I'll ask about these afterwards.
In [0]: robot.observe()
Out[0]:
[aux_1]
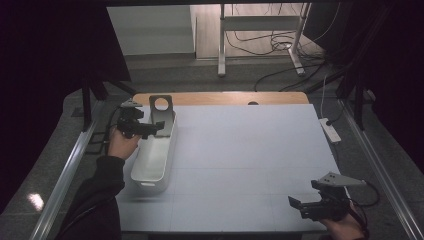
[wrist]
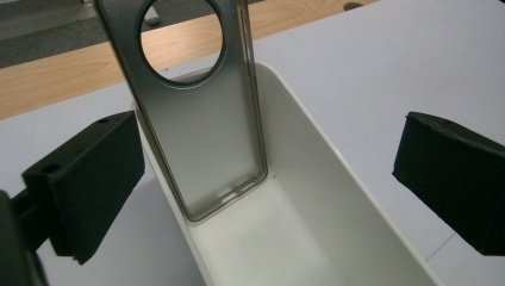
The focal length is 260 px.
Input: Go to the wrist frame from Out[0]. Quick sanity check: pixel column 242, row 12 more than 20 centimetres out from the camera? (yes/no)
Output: no
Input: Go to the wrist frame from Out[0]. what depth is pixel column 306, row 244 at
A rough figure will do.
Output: 21 centimetres.
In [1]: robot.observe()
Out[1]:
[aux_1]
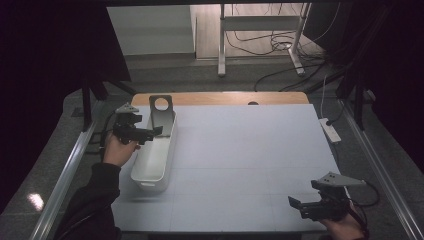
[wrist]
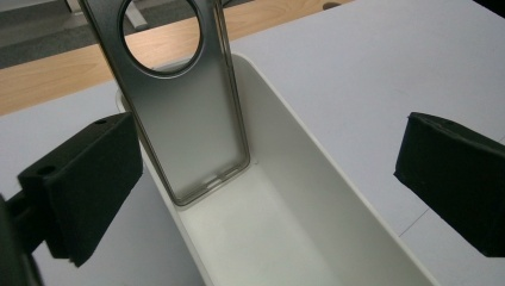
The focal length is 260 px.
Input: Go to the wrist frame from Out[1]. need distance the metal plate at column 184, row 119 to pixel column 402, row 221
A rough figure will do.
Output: 21 centimetres or so.
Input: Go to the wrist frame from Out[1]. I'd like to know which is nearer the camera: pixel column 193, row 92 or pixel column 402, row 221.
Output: It looks like pixel column 193, row 92 is nearer.
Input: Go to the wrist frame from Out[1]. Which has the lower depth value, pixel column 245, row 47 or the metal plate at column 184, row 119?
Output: Should be the metal plate at column 184, row 119.
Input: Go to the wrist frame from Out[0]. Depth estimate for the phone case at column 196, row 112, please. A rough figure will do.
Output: Approximately 17 centimetres.
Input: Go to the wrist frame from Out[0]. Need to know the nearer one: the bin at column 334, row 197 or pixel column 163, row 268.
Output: The nearer one is the bin at column 334, row 197.
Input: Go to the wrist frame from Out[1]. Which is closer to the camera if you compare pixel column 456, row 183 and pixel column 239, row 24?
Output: Pixel column 456, row 183 is closer.
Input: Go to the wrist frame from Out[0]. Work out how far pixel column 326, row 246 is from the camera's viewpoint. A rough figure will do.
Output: Around 20 centimetres.
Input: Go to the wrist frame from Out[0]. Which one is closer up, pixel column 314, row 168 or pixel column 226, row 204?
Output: Pixel column 314, row 168 is closest.
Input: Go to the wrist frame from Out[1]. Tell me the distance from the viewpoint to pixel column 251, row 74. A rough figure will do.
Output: Looks like 19 centimetres.
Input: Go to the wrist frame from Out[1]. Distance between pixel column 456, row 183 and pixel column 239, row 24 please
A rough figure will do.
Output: 40 centimetres or so.
